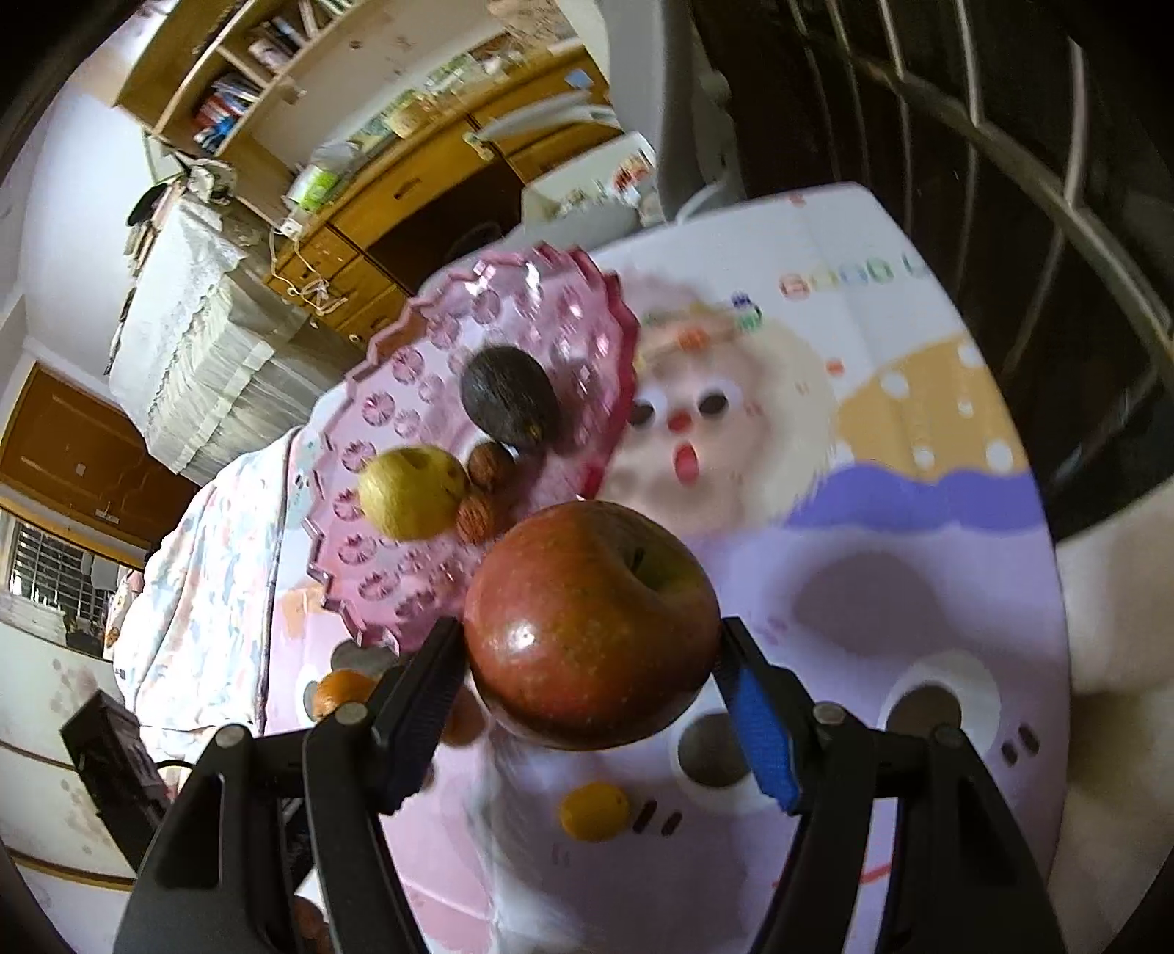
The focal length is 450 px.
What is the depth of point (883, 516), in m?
0.18
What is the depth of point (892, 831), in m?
0.13
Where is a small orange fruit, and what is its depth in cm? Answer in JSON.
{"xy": [340, 687], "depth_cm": 18.3}
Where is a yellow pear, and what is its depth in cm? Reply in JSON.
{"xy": [409, 488], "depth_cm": 25.1}
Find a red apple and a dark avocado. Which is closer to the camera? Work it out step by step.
Red apple: at (593, 617), depth: about 8.7 cm
Dark avocado: at (507, 395), depth: about 25.4 cm
Comparison: 8.7 < 25.4
Closer: red apple
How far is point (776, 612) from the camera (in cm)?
19.5
